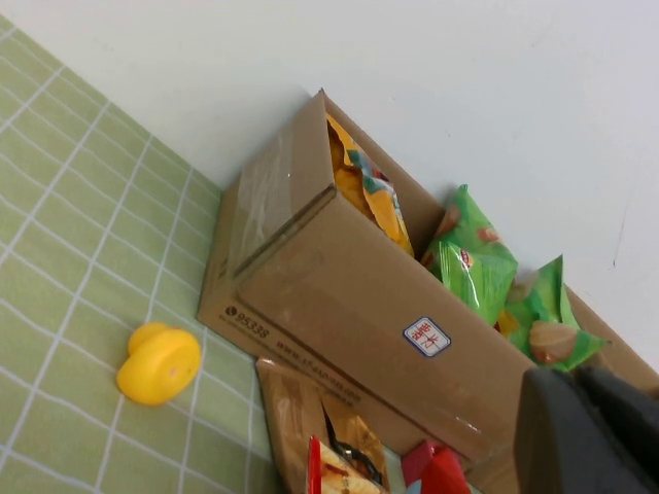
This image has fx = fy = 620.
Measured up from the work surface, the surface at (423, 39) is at 0.240 m.
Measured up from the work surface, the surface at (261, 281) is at 0.061 m.
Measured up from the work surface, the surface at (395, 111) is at 0.178 m.
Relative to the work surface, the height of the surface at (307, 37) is 0.168 m.
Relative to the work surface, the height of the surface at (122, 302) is 0.000 m.
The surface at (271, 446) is 0.000 m above the work surface.
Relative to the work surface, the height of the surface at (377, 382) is 0.047 m.
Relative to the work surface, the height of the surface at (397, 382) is 0.058 m.
